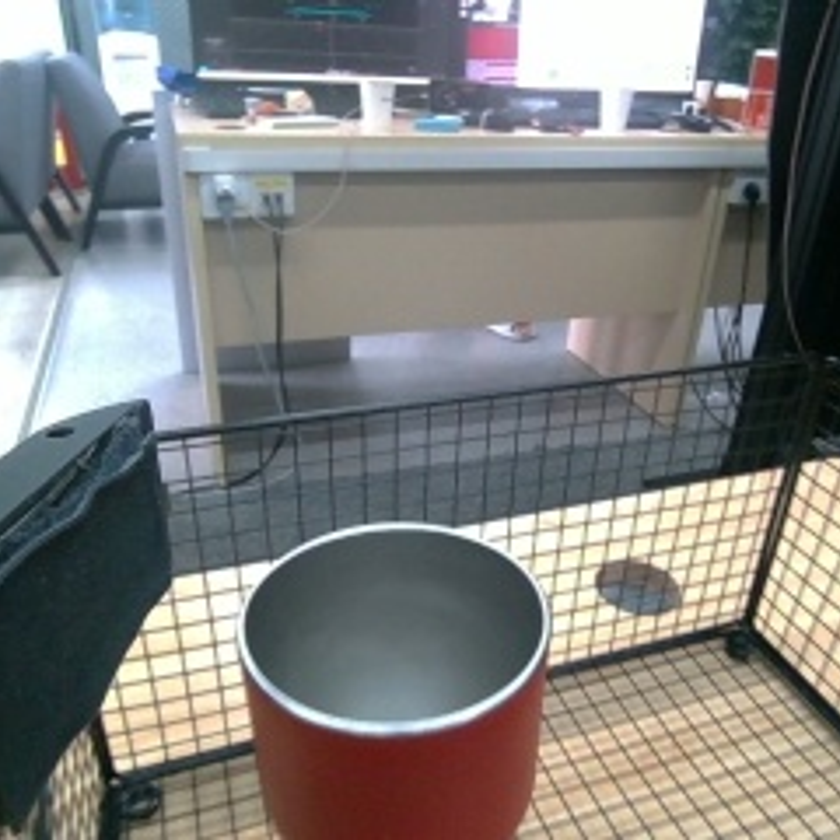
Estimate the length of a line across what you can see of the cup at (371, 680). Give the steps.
Actual size ≈ 7.4 cm
Opposite edges: (246, 680), (544, 680)
Size in pixels = 544 - 246 = 298 px
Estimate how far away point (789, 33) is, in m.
1.284
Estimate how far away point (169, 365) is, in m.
2.173
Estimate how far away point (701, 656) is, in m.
0.391
